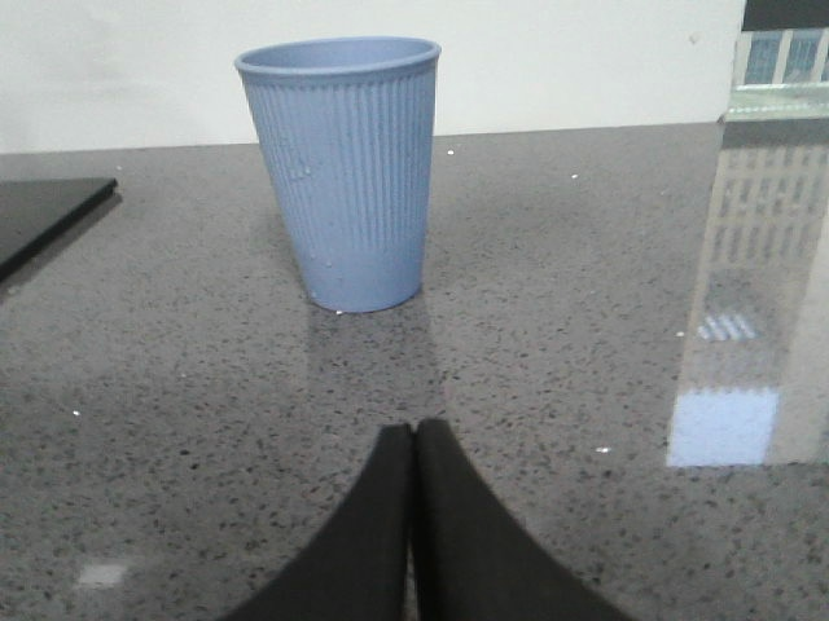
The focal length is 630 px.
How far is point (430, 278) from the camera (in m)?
0.313
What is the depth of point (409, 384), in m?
0.238
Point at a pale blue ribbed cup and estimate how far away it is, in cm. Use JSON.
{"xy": [341, 106], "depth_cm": 22.8}
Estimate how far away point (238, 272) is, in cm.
33.1
